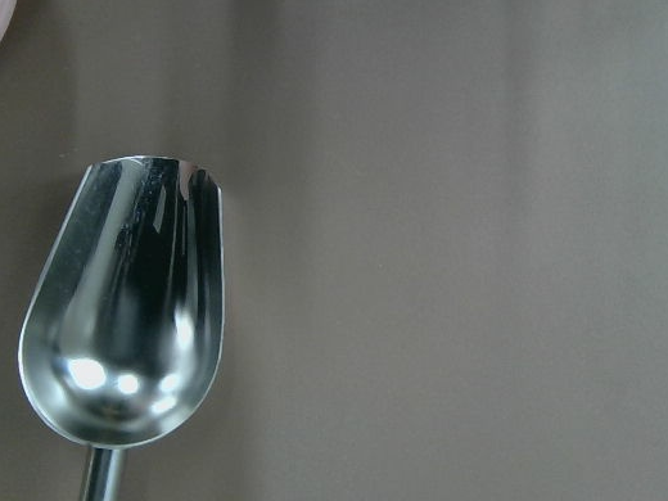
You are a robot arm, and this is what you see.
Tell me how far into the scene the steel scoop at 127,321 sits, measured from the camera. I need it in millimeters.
Measured from the camera, the steel scoop at 127,321 is 307 millimetres away.
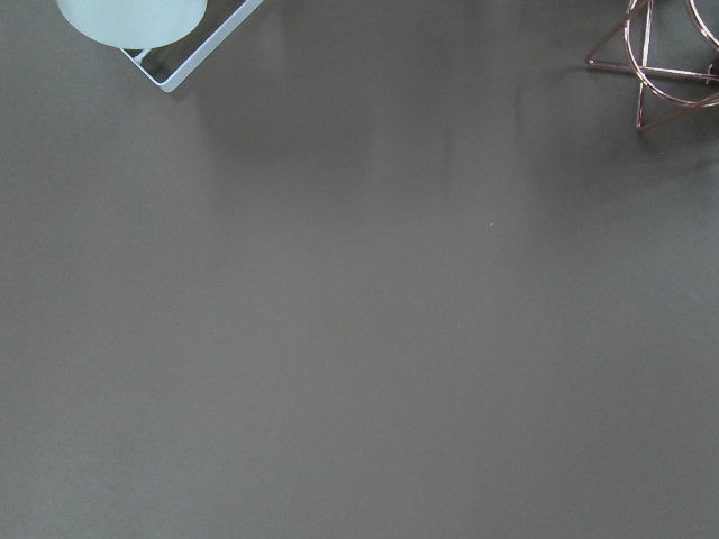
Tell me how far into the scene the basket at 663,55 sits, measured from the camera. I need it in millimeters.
Measured from the camera, the basket at 663,55 is 368 millimetres away.
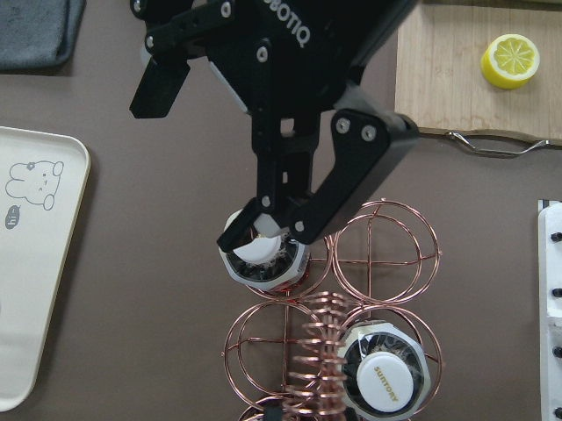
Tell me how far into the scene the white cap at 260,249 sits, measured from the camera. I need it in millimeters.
Measured from the camera, the white cap at 260,249 is 321 millimetres away.
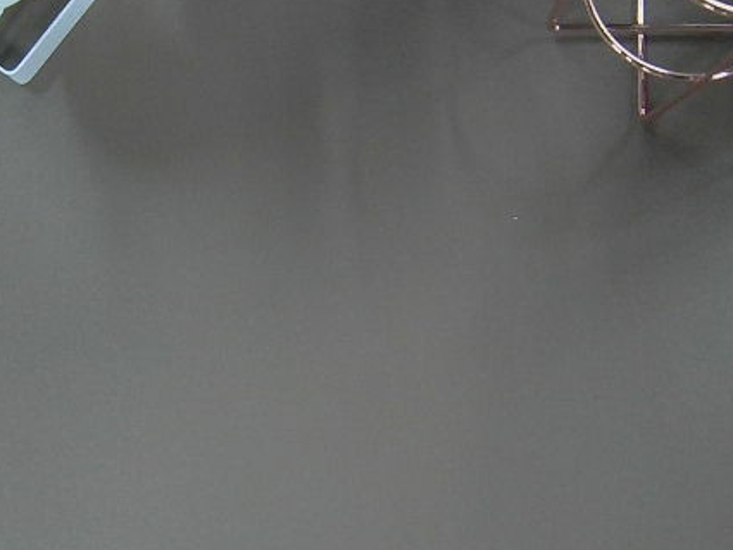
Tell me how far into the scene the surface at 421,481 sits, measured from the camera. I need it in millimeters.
Measured from the camera, the surface at 421,481 is 364 millimetres away.
